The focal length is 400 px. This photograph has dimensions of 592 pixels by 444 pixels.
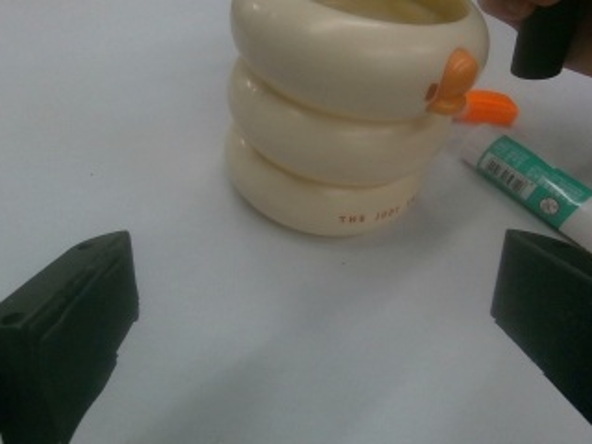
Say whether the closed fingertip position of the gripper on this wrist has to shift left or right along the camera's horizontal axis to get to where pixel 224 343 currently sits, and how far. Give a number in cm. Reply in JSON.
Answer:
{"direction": "left", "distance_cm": 3.1}

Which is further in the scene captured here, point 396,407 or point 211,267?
point 211,267

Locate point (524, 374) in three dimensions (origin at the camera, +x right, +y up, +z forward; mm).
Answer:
(92, -62, 166)

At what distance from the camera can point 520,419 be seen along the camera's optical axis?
0.154 meters

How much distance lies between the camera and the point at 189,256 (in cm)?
17.7

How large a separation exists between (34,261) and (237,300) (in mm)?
87

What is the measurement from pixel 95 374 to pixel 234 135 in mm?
139

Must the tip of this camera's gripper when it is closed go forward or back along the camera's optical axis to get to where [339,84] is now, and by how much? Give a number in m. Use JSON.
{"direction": "forward", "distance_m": 0.020}

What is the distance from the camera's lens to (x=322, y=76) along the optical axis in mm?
134

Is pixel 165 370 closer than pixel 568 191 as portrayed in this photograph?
Yes

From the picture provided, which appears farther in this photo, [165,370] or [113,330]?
[165,370]

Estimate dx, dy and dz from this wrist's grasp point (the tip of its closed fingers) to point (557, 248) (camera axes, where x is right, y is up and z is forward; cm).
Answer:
(4.8, 0.2, -3.1)

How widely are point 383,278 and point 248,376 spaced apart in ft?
0.253

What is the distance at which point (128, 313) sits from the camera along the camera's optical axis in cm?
8.2

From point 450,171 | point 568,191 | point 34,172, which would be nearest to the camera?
point 34,172

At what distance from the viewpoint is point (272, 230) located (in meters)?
0.195

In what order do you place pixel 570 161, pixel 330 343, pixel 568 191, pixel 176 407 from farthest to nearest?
1. pixel 570 161
2. pixel 568 191
3. pixel 330 343
4. pixel 176 407

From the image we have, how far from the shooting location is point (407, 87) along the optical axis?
134 millimetres

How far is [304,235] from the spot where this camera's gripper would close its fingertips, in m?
0.082

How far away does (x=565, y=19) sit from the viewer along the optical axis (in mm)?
208

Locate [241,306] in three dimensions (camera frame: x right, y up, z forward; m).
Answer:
(-0.023, -0.035, 0.165)

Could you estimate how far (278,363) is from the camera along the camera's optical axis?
0.498 ft

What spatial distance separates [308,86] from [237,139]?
5.8cm

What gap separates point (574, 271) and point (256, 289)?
120mm

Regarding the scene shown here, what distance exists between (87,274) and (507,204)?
233 millimetres

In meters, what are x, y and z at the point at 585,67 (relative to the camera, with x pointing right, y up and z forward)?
(0.159, 0.085, 0.228)

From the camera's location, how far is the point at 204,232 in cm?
18.8
